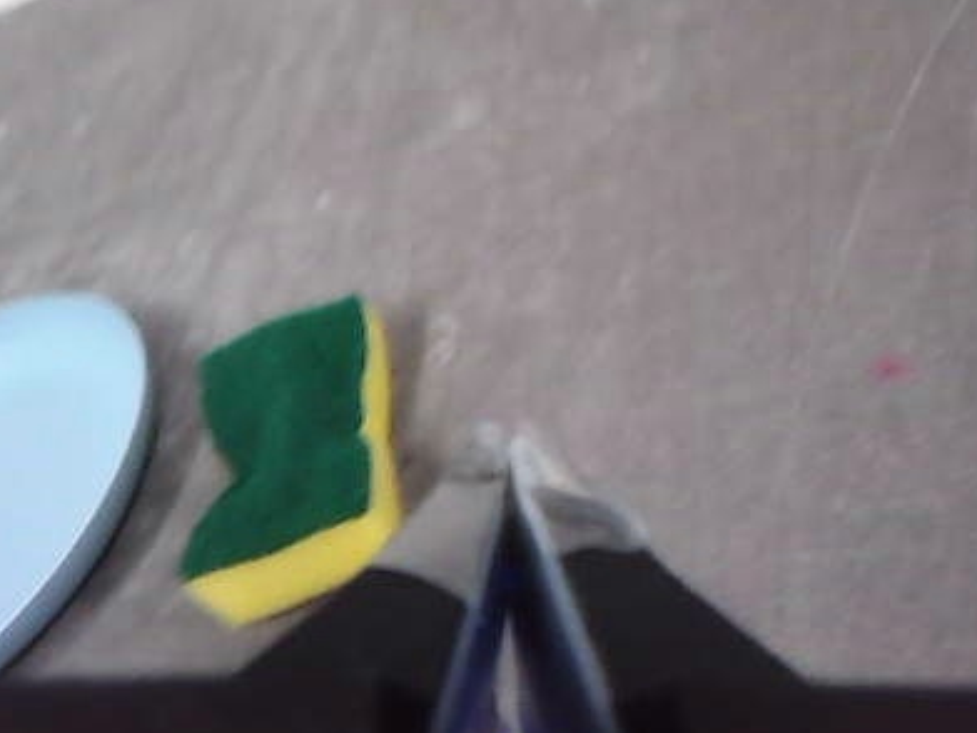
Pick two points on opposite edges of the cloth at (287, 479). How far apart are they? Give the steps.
Physical span ≈ 9.9 cm
Opposite edges: (276, 320), (296, 606)
Apparent span = √((296 − 276)² + (606 − 320)²) = 287 px
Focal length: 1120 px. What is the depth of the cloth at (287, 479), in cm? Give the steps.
Distance from the camera = focal length × physical span ÷ apparent span = 1120 × 9.9 ÷ 287 = 38.6 cm
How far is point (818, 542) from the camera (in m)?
0.298
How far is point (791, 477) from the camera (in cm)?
31.4
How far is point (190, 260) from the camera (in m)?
0.518
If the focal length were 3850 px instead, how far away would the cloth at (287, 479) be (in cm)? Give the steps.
Distance from the camera = focal length × physical span ÷ apparent span = 3850 × 9.9 ÷ 287 = 132.8 cm
